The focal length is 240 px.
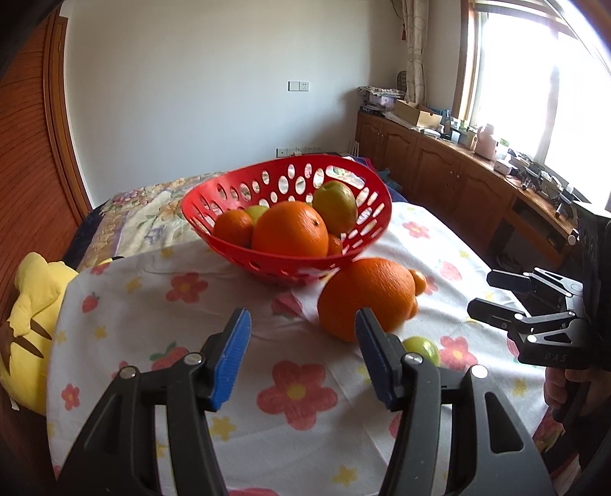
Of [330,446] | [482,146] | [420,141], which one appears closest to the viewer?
[330,446]

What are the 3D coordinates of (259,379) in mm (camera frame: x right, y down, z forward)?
(-40, 116, 190)

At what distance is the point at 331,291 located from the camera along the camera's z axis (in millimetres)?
201

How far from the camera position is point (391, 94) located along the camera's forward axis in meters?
1.52

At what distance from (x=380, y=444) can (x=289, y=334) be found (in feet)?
0.47

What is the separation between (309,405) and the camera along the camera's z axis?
0.569 ft

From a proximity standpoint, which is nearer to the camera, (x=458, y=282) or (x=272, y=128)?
(x=458, y=282)

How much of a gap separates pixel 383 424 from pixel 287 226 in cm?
20.3

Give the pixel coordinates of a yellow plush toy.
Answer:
[27, 328]

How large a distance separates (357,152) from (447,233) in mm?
1906

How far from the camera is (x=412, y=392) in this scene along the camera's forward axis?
59 millimetres

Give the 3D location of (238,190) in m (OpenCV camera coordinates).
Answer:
(-0.096, -0.093, 0.330)

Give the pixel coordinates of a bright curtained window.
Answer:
(535, 76)

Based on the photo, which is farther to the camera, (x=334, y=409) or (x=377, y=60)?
(x=377, y=60)

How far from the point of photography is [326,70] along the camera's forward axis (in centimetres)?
151.4

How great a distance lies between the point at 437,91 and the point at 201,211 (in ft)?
6.75

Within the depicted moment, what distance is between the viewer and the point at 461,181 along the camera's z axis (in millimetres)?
1118

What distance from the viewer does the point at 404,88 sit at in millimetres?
1596

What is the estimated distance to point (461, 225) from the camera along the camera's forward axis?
119.8 cm
